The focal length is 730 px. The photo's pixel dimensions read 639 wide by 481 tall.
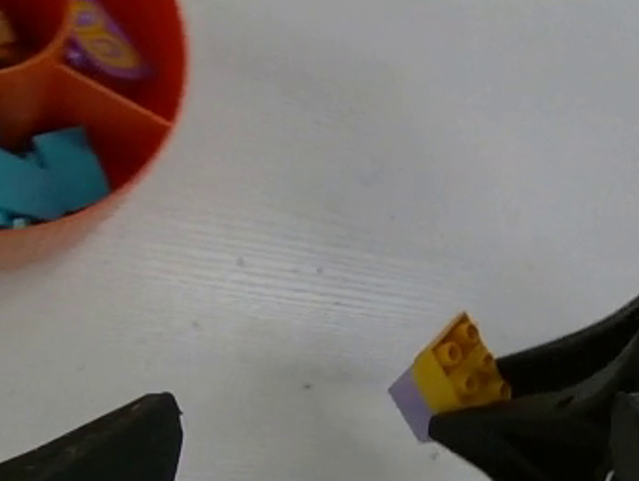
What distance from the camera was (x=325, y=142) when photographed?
1.374 feet

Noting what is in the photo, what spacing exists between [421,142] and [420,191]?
1.21 inches

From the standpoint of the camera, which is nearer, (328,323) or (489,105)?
(328,323)

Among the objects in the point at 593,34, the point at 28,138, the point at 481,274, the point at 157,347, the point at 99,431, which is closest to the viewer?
the point at 99,431

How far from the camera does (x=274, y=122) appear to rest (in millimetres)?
409

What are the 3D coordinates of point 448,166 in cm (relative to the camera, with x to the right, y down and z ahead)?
(7.9, -4.5, 45.1)

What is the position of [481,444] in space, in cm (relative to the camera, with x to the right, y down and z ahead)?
(6.7, 8.5, 29.2)

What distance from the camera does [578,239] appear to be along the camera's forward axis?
0.483 m

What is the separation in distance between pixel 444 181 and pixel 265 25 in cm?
13.4

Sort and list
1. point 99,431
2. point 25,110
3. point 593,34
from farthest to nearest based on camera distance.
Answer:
1. point 593,34
2. point 25,110
3. point 99,431

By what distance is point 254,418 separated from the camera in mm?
367

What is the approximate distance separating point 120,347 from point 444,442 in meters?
0.157

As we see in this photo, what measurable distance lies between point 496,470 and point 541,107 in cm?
28.7

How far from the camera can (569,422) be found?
253mm

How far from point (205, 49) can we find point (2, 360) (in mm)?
184

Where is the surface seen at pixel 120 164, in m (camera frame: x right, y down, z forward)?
(-0.078, -0.029, 0.307)

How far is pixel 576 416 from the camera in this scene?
25.0cm

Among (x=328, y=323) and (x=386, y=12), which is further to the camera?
(x=386, y=12)

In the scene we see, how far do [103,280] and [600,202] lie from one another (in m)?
0.334

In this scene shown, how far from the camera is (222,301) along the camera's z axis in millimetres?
375

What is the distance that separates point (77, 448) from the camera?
0.114 metres

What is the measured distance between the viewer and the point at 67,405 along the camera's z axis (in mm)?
336

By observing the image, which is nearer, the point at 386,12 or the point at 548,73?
the point at 386,12
